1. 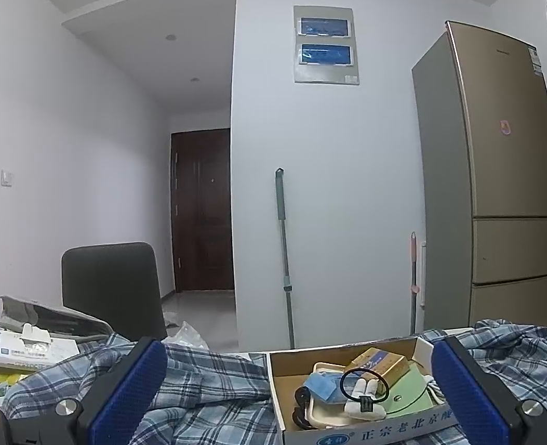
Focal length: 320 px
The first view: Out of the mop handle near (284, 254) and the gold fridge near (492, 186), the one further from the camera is the mop handle.
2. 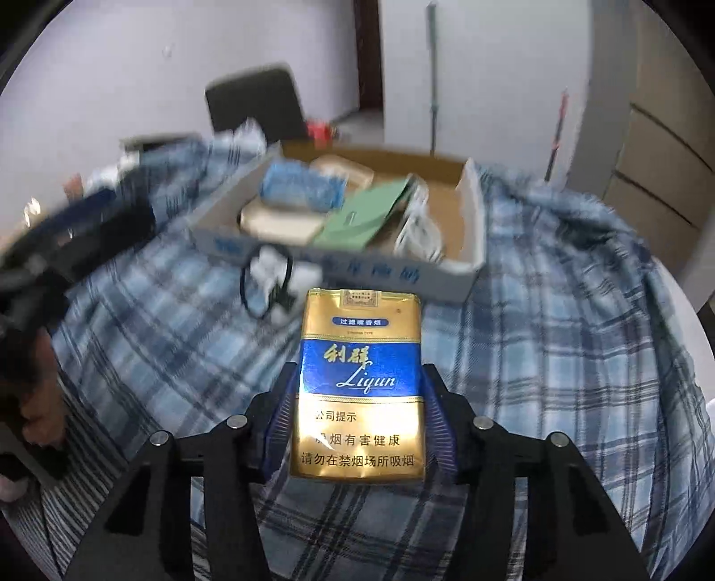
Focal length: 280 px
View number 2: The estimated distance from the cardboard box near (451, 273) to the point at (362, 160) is 0.2 m.
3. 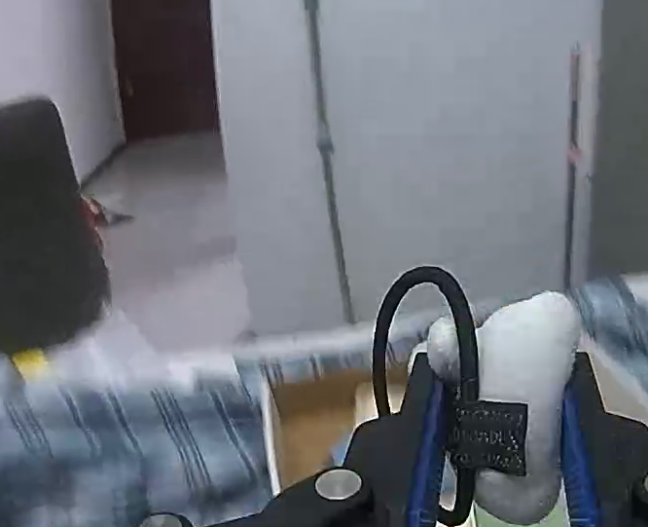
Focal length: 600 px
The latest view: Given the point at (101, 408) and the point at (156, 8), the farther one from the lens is the point at (156, 8).
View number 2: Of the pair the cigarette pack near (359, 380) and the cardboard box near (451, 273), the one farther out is the cardboard box.
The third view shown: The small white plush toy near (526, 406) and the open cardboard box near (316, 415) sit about 0.3 m from each other.
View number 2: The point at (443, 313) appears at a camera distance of 0.2 m.
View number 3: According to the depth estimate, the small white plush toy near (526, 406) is 0.1 m from the camera.
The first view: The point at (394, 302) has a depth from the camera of 1.5 m.
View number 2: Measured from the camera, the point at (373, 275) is 0.2 m away.
